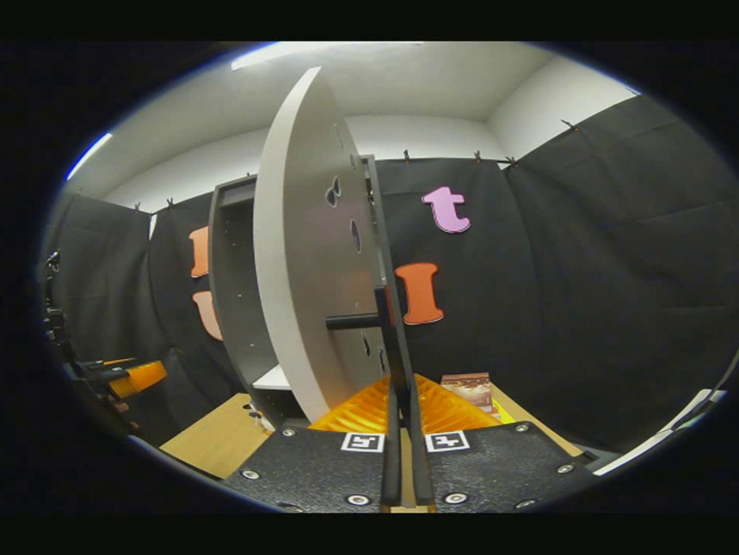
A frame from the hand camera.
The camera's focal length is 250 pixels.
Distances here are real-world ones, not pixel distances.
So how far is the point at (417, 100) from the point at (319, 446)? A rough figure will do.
~248 cm
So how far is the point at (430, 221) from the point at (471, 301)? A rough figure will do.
~48 cm
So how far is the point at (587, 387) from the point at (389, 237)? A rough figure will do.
~133 cm
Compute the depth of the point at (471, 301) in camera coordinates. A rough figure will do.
~108 cm
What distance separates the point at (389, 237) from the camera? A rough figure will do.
~114 cm
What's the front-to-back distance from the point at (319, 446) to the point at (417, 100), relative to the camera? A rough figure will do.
~158 cm
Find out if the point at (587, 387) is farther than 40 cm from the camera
yes
